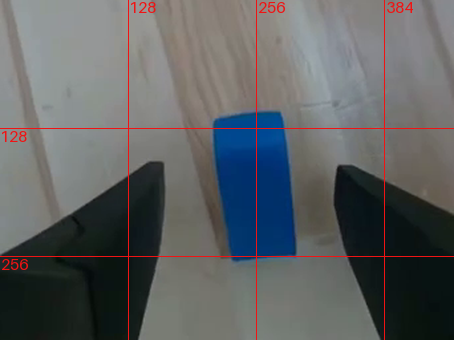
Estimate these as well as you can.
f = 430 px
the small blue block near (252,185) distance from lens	4 in
